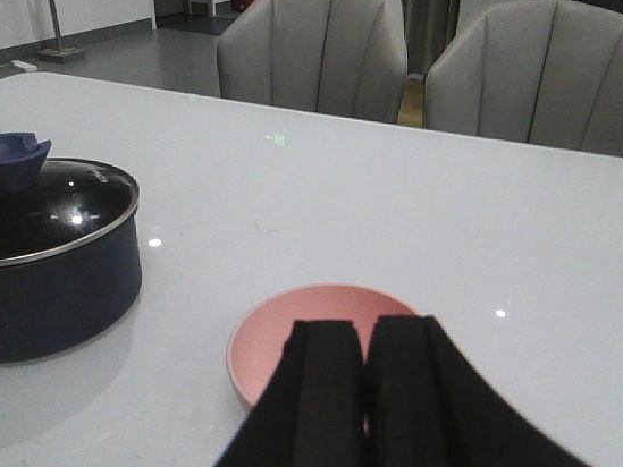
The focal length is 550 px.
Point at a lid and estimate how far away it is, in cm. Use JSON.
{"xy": [76, 201], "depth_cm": 42.7}
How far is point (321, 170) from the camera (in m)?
0.751
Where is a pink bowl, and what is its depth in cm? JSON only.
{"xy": [258, 339], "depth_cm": 39.1}
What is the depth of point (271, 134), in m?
0.866
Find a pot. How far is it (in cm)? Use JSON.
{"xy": [66, 265], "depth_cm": 38.8}
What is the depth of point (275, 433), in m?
0.080
